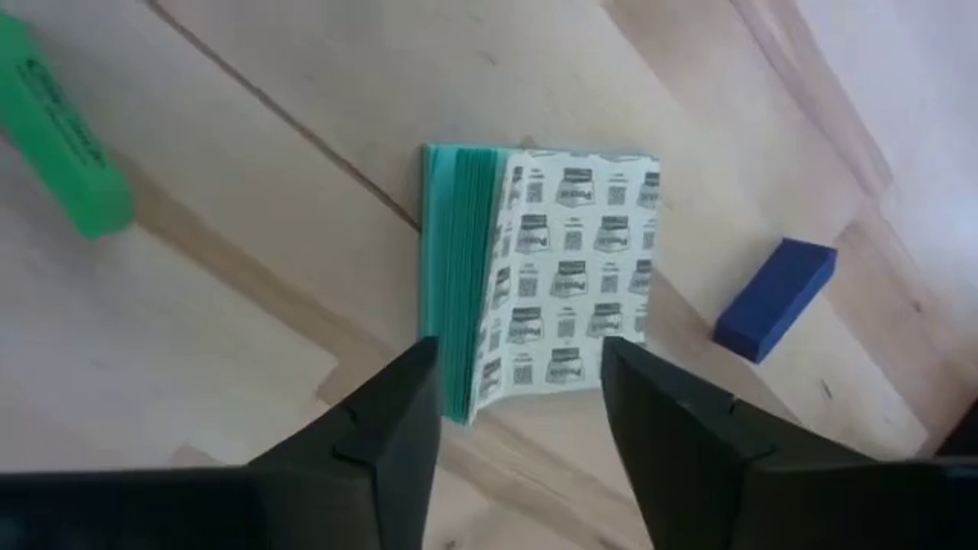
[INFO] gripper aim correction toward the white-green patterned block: 0.9 cm right and 0.1 cm up
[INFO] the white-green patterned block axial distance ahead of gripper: 4.9 cm
